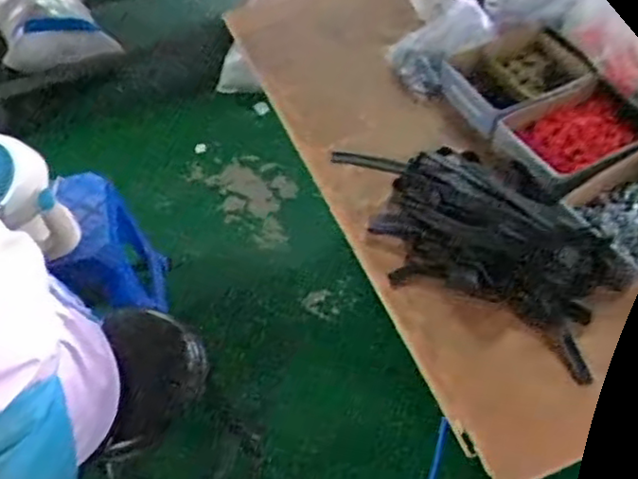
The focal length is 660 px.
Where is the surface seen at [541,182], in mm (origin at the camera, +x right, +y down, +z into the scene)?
(342, -88, 1017)

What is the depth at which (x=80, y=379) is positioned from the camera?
3.387 ft

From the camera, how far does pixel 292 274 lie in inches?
73.40

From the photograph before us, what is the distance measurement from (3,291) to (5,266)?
3.8cm

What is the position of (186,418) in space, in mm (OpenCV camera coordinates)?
(-255, 346, 1281)

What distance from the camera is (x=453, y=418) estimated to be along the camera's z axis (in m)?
0.878

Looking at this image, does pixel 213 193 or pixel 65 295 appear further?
pixel 213 193

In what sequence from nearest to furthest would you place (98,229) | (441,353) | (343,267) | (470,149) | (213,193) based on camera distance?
(441,353)
(470,149)
(98,229)
(343,267)
(213,193)

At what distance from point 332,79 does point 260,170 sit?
2.308 ft

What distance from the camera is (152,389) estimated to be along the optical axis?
124.0 centimetres

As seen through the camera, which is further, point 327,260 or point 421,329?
point 327,260

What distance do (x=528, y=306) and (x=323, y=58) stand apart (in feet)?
2.306

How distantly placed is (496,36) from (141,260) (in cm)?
114.4

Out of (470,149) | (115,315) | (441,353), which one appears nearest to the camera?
(441,353)

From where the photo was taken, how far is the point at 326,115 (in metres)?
1.197

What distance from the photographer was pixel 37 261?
1019 mm

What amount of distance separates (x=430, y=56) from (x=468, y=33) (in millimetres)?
85

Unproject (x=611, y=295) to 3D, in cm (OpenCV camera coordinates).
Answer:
(41.0, 7.9, 92.9)

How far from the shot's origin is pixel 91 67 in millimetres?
2590

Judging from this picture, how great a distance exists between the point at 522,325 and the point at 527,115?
367 mm

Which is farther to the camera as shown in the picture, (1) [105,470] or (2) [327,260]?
(2) [327,260]

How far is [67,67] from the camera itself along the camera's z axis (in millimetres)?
2579

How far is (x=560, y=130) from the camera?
42.61 inches
